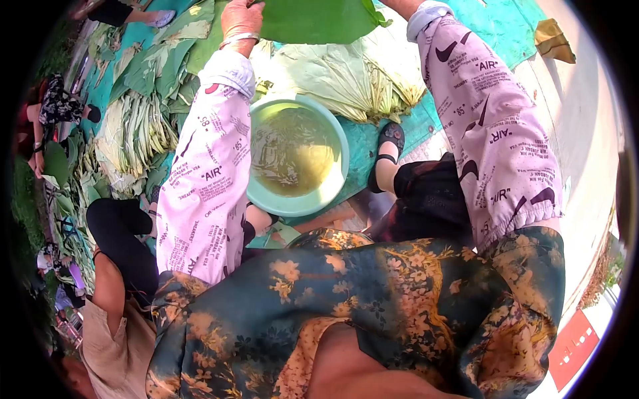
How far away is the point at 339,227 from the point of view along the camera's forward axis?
0.694 m

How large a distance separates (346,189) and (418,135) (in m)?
0.318

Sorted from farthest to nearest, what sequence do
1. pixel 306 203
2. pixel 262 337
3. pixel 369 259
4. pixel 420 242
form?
pixel 306 203 > pixel 369 259 > pixel 420 242 > pixel 262 337

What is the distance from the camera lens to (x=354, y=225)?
717 millimetres

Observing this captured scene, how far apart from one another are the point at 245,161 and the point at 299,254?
0.141 metres

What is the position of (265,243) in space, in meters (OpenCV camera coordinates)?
(-0.209, 0.170, 0.746)

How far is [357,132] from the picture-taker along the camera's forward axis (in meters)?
0.621

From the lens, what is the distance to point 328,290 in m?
0.228

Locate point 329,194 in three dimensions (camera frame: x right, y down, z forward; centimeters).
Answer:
(2.4, -1.2, 56.9)

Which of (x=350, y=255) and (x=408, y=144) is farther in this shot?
(x=408, y=144)

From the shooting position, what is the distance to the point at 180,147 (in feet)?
0.626

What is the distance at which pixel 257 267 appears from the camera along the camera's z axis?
22.0 cm

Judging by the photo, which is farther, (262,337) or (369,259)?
(369,259)

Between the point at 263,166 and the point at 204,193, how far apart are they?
43.2cm

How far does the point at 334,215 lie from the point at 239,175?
0.482 m

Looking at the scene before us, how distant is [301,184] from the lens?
658mm

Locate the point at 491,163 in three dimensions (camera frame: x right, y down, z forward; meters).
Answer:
(0.171, -0.035, 0.148)

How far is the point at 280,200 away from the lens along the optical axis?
0.618 metres

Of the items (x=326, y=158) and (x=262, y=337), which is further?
(x=326, y=158)

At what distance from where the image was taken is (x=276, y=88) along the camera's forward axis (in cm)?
52.5

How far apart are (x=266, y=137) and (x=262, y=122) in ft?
0.161

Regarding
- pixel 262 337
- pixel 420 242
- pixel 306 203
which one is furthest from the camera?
pixel 306 203

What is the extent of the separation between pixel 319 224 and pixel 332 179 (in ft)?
0.614
